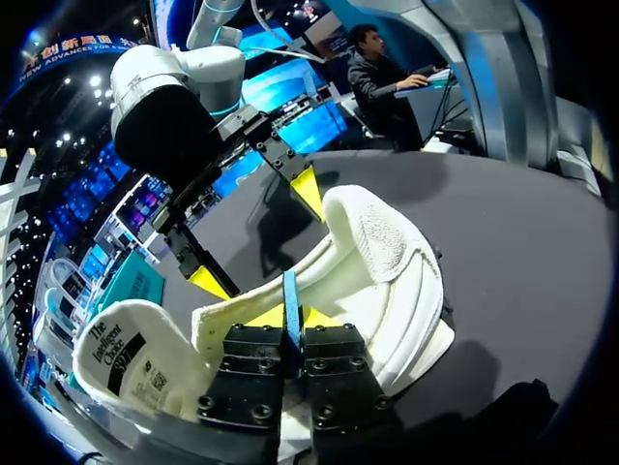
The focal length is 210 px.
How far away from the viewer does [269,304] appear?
11.8cm

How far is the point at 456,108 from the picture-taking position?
0.60m

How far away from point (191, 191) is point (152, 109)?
0.08 meters

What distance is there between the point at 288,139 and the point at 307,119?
0.36 metres

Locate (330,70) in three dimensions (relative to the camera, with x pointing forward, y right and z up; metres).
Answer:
(3.878, 0.675, 3.991)

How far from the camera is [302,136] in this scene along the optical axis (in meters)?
2.34

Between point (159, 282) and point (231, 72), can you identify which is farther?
point (159, 282)

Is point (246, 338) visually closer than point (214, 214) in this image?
Yes

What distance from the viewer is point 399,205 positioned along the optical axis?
0.779 ft

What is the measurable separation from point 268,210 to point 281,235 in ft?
0.42

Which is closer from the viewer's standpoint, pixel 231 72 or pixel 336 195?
pixel 336 195

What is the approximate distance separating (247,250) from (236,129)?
10.36 inches

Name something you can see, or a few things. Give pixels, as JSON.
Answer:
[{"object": "tongue", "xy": [116, 354]}]

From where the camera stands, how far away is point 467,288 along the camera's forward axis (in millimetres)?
123

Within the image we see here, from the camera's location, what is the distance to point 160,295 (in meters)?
0.44

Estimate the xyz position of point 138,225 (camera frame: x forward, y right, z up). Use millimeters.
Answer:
(4587, -4812, 195)

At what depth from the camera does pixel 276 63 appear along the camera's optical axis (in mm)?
1920

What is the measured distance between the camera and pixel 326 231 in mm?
283
